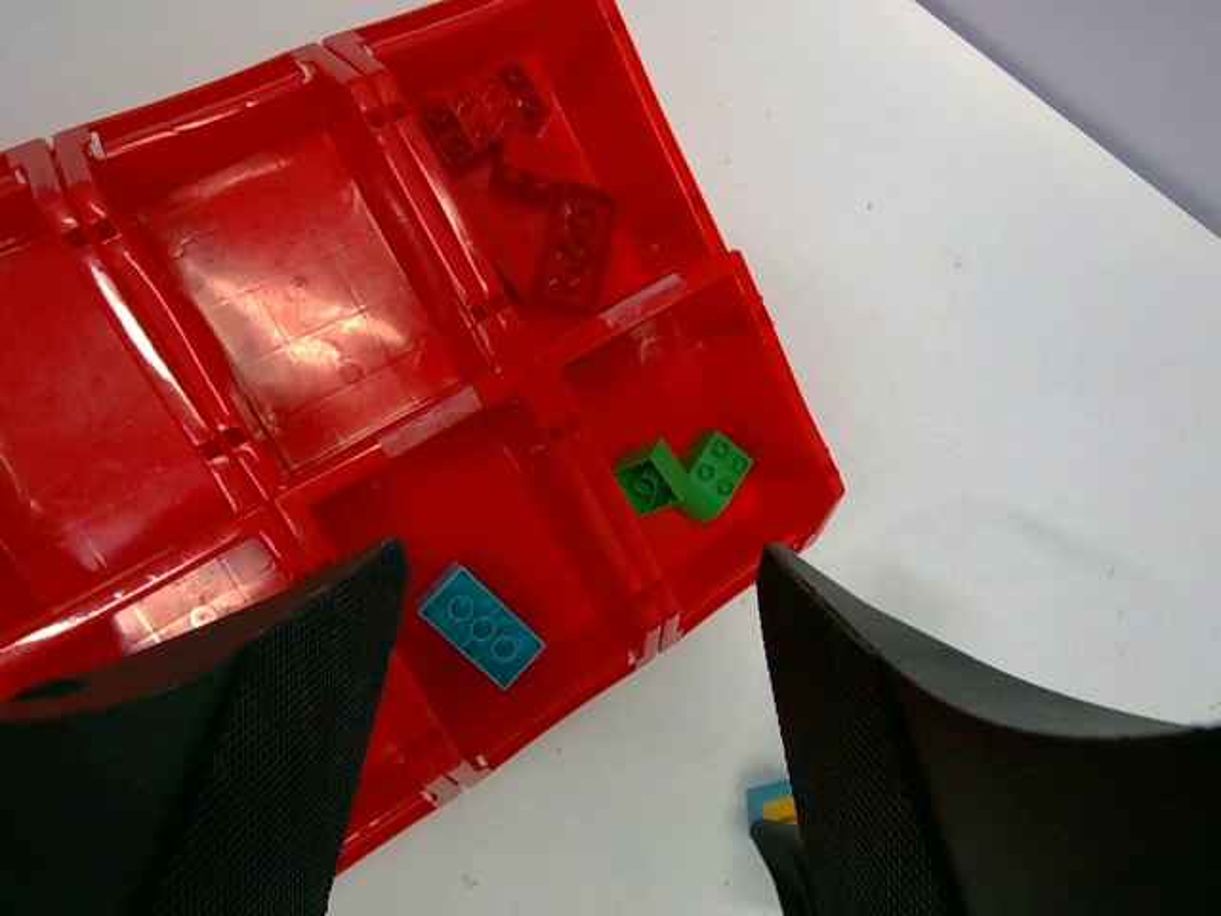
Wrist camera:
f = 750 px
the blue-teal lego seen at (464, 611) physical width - 3 cm
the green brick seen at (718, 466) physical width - 4 cm
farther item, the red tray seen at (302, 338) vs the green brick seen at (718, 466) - the green brick
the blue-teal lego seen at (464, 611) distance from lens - 38 cm
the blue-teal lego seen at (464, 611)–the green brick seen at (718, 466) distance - 16 cm
